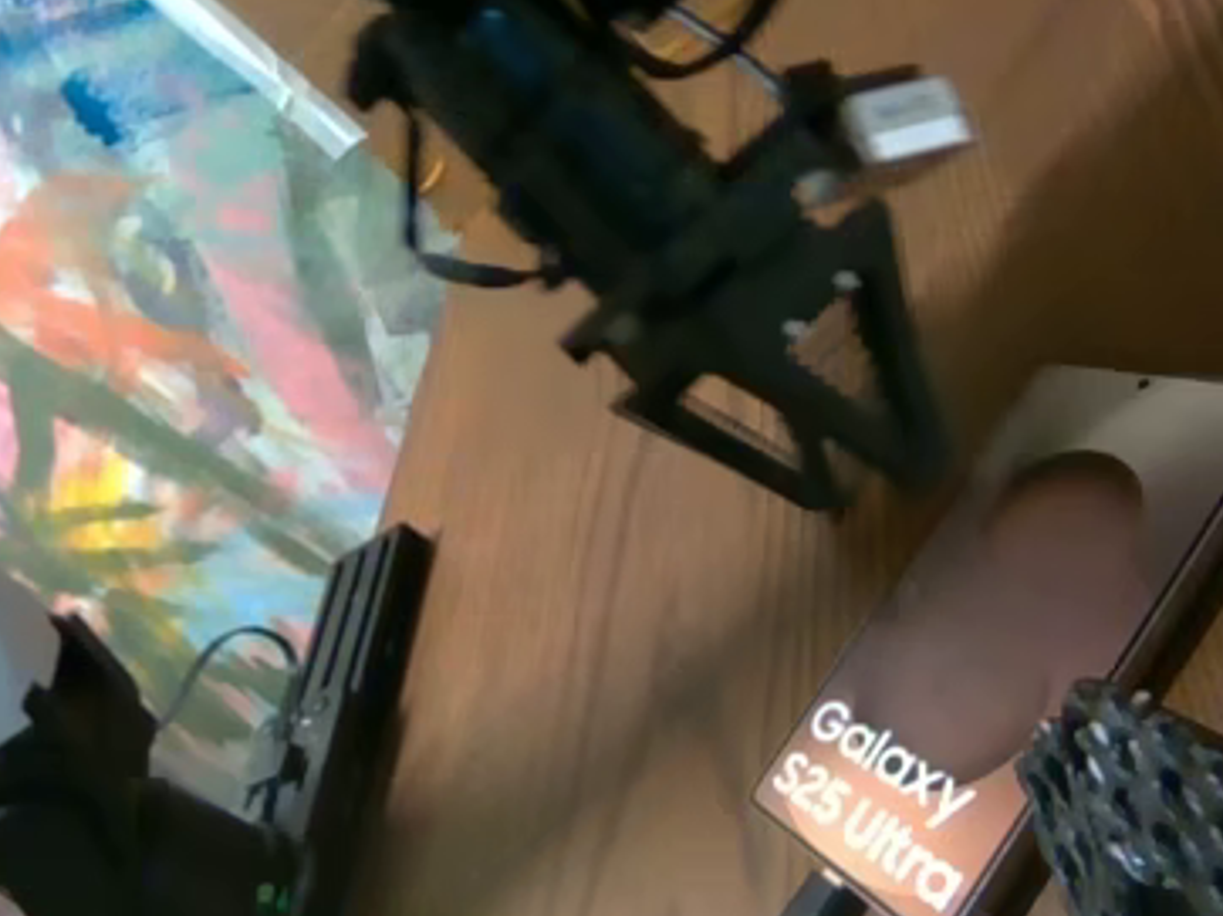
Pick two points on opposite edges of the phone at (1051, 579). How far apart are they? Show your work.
Actual span ≈ 15.8 cm
Opposite edges: (860, 891), (1176, 379)
Apparent span = sqrt((1176 - 860)^2 + (891 - 379)^2) = 602 px
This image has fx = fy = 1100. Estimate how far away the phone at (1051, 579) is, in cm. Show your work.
Distance = focal length * actual span / apparent span = 1100 * 15.8 / 602 = 28.9 cm
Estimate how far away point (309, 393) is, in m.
1.077
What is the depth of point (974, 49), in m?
0.475
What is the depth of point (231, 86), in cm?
85.9
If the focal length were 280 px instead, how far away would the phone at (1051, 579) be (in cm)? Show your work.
Distance = focal length * actual span / apparent span = 280 * 15.8 / 602 = 7.3 cm
